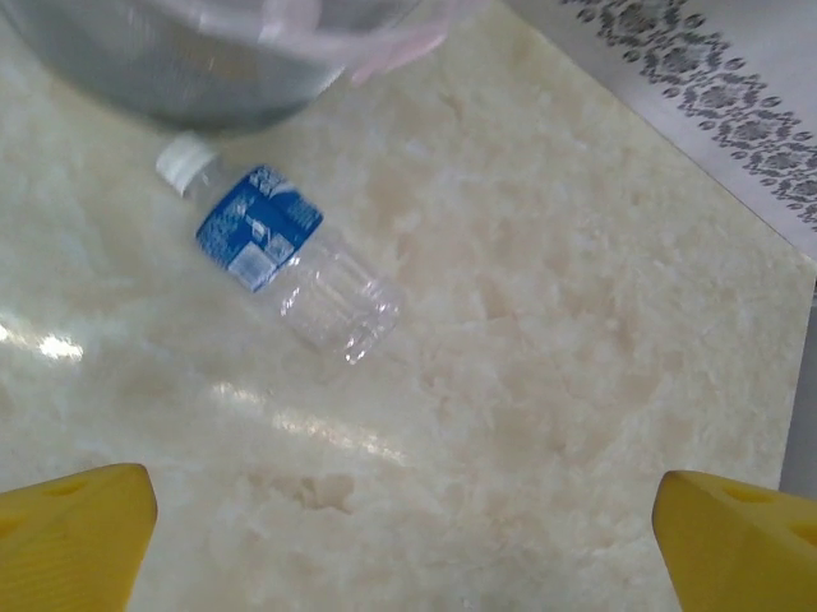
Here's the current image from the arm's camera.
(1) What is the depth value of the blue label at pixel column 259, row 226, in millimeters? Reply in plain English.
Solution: The blue label at pixel column 259, row 226 sits 269 millimeters from the camera.
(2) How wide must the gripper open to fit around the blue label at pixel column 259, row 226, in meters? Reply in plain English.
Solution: The real-world width of the blue label at pixel column 259, row 226 is close to 0.060 meters.
